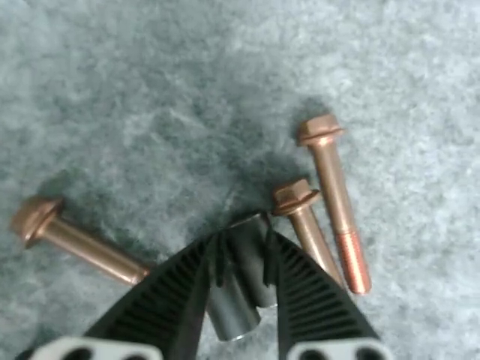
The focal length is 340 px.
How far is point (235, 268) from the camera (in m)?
0.112
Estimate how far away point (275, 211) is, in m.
0.113
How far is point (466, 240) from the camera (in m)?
0.127
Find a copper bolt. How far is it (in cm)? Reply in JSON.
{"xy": [319, 131], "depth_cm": 11.1}
